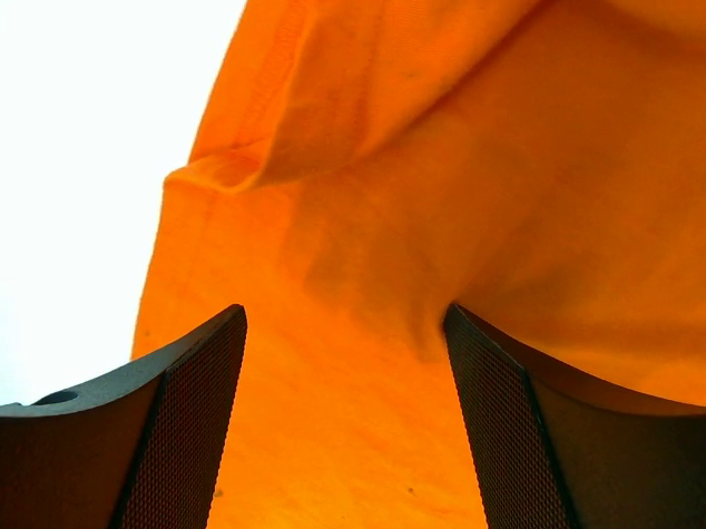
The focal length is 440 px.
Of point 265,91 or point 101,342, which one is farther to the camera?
point 101,342

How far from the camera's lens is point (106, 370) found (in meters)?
0.247

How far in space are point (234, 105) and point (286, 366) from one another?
0.100 m

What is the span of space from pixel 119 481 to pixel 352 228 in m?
0.098

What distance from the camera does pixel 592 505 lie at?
6.8 cm

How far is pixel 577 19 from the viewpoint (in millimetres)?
105

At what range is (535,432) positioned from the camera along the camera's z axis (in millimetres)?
84

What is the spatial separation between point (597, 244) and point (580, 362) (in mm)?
39

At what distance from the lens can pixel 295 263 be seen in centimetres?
15.9

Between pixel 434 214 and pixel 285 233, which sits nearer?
pixel 434 214

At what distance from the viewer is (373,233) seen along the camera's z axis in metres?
0.145

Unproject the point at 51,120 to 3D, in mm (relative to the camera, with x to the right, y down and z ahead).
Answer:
(-134, -64, 193)

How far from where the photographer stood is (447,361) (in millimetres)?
153

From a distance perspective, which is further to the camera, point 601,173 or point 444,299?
point 444,299

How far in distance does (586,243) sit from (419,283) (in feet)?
0.168

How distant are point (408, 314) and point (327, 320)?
0.031 m

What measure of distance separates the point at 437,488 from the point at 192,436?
113 mm

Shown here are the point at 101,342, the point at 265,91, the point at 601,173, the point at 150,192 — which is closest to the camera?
the point at 601,173

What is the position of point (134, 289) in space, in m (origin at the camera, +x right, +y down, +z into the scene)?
(-0.106, 0.012, 0.211)

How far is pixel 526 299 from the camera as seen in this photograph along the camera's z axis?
0.134m

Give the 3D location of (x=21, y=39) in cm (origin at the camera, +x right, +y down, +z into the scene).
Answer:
(-14.0, -9.5, 18.3)

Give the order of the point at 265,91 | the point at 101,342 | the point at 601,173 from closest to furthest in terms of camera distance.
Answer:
the point at 601,173 < the point at 265,91 < the point at 101,342

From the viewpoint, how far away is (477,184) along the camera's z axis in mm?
129
